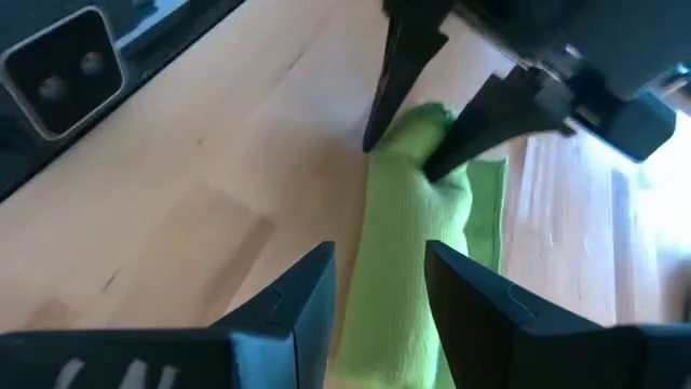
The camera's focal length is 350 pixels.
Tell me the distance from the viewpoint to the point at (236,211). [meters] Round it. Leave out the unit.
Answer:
0.16
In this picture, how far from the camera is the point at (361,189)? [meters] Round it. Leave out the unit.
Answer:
0.19
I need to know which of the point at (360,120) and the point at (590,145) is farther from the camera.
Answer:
point at (590,145)
